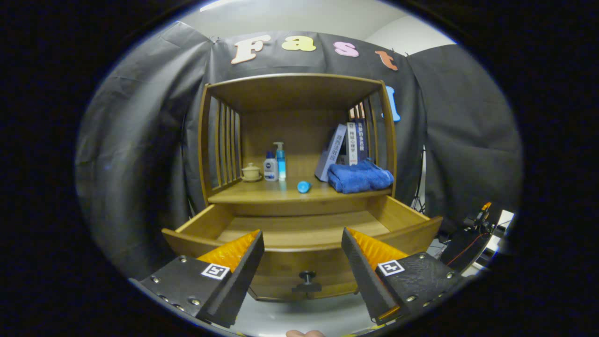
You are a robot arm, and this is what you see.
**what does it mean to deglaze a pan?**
Adding liquid to loosen the browned bits

**distance camera the spot at (262, 193)
[cm]**
44.2 cm

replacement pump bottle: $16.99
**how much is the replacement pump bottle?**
The replacement pump bottle costs $16.99.

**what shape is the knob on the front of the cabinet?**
Small and round

**What's the z-distance of the folded blue towel at (359, 176) from the camera? [cm]**
39.1 cm

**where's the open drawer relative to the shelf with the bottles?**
The open drawer is below the shelf that holds the bottles.

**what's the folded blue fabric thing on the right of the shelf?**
It looks like a folded blue towel.

